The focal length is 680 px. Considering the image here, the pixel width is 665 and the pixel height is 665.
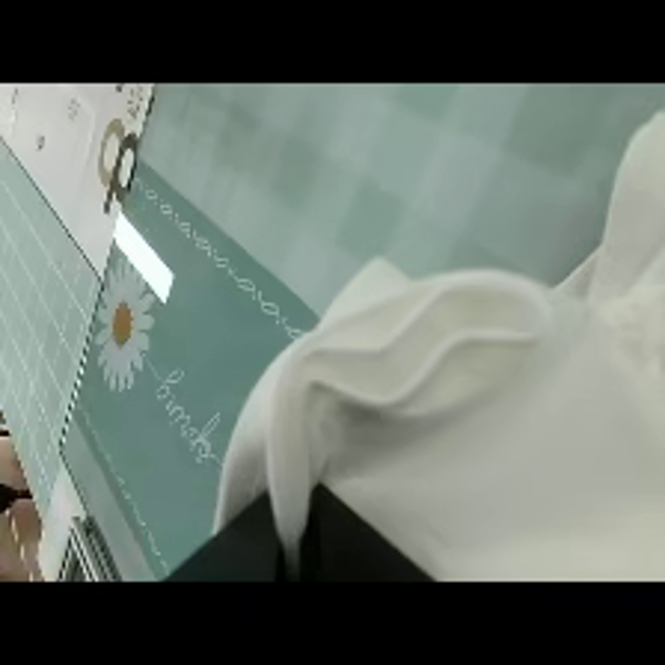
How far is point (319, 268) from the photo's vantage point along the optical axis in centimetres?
40.1

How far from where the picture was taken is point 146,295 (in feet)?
1.944

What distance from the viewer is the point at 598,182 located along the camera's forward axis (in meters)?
0.261

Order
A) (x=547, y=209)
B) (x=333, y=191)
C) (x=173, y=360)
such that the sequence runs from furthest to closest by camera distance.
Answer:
(x=173, y=360) > (x=333, y=191) > (x=547, y=209)

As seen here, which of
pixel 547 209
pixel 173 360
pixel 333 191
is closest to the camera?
pixel 547 209

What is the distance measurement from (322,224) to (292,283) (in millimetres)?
43

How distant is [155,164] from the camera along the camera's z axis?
1.939ft

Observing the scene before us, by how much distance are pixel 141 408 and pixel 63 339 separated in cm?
20.6

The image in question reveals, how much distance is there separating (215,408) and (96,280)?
10.41 inches

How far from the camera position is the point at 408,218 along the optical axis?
0.343 meters

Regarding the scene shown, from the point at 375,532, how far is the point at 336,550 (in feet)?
0.044

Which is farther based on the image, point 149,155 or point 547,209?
point 149,155

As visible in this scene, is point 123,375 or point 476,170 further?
point 123,375

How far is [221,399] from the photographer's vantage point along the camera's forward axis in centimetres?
48.3

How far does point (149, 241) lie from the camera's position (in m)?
0.596

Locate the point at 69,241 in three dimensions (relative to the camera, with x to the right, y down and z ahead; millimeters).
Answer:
(-240, -140, 745)

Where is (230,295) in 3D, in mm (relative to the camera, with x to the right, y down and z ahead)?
(-42, -53, 481)

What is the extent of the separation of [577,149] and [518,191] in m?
0.029

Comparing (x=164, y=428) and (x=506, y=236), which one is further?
(x=164, y=428)

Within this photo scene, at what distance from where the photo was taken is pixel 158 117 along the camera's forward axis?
58.9cm

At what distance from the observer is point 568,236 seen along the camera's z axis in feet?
0.888

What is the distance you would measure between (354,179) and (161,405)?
265 mm

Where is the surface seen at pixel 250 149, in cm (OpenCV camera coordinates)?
(-2.6, -15.1, 46.7)
